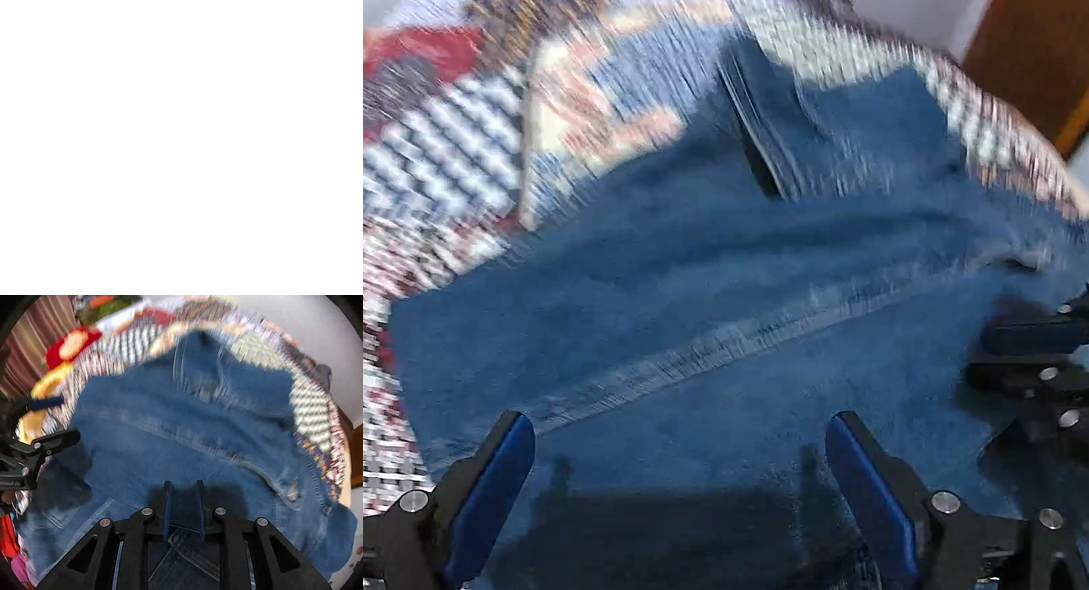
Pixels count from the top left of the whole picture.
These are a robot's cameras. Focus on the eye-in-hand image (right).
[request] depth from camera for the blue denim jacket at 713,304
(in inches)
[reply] The blue denim jacket at 713,304 sits about 7.2 inches away.
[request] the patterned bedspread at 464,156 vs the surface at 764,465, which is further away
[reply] The patterned bedspread at 464,156 is further away.
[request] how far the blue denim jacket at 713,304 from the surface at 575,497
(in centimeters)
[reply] They're about 10.1 centimeters apart.
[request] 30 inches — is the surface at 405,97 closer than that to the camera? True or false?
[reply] True
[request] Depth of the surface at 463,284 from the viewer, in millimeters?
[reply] Looks like 185 millimeters.
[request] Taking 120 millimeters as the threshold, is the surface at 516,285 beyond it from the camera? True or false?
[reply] True
